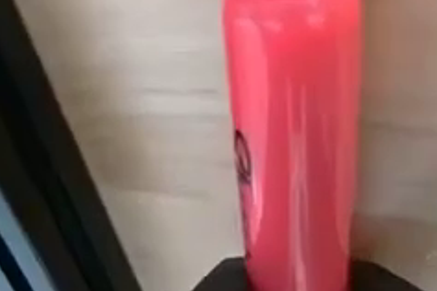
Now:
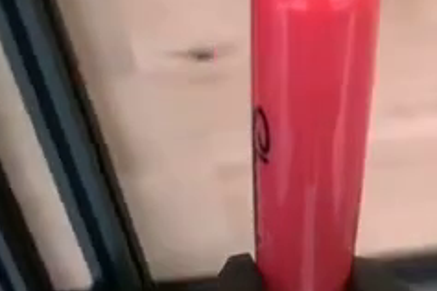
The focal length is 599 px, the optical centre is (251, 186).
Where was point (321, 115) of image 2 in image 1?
moved
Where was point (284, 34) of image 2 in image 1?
moved
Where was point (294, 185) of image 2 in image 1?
moved
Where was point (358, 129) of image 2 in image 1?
moved
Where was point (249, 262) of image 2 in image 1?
on the gripper
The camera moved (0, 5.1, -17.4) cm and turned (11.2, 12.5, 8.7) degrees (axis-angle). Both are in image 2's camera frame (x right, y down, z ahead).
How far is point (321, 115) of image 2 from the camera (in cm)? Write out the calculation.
In image 1: it moved, so can't triangulate
Estimated depth ~ 7.9 cm
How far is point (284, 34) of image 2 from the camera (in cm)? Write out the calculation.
In image 1: it moved, so can't triangulate
Estimated depth ~ 7.5 cm
